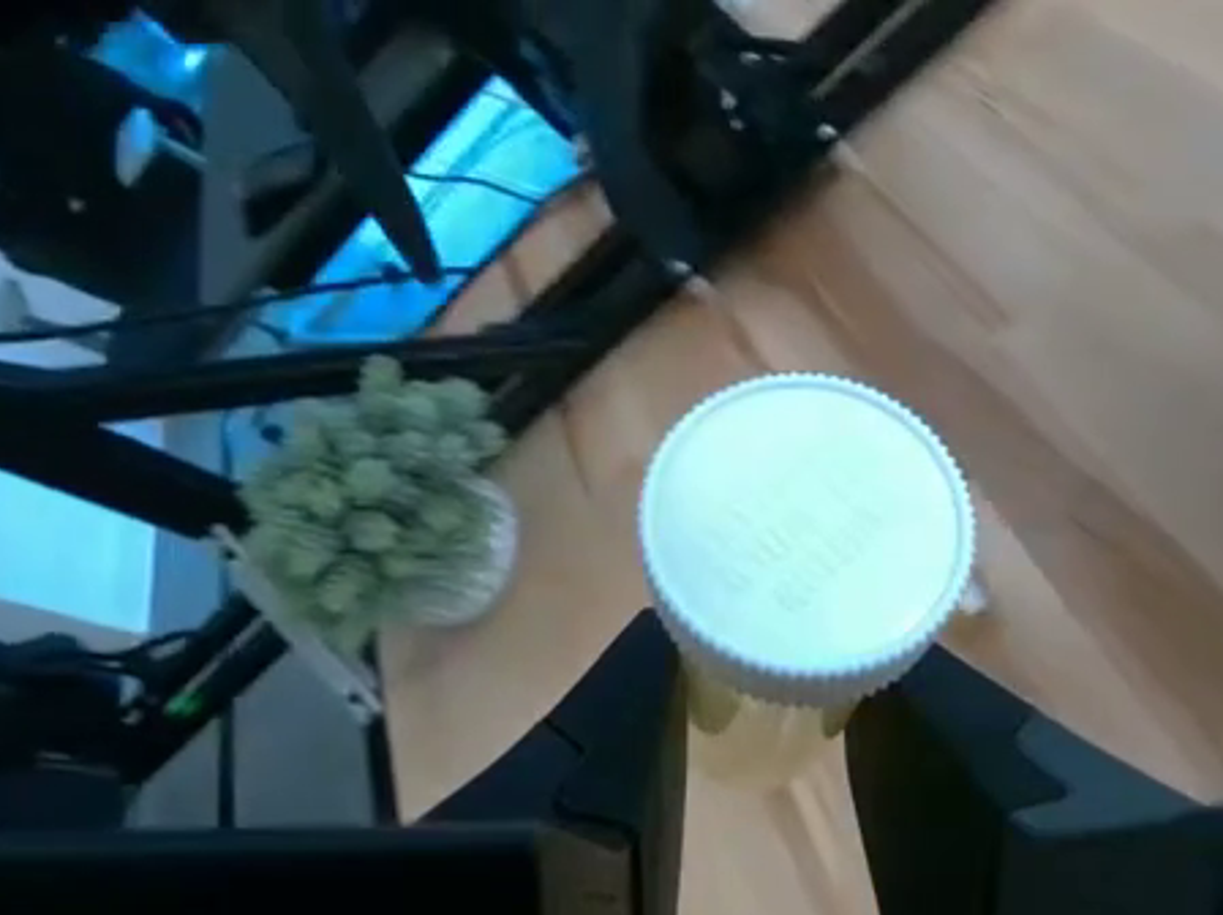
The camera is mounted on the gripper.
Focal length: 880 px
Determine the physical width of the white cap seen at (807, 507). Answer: 26mm.
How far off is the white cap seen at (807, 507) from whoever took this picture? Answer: 69mm.
